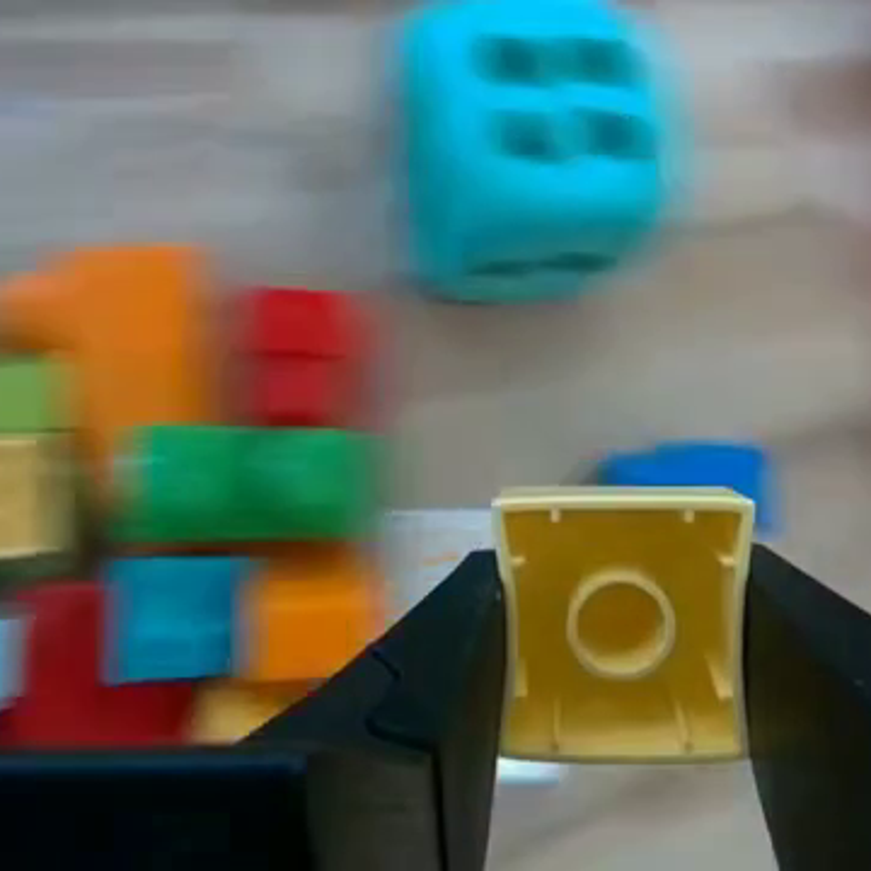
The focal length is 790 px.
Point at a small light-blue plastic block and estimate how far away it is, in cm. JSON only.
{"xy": [170, 591], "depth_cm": 20.6}
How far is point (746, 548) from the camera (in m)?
0.10
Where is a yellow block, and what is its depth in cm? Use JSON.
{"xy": [623, 557], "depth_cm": 9.6}
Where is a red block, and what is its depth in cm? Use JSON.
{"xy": [73, 712], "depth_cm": 19.8}
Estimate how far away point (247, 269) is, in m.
0.28
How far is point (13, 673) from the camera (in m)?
0.20
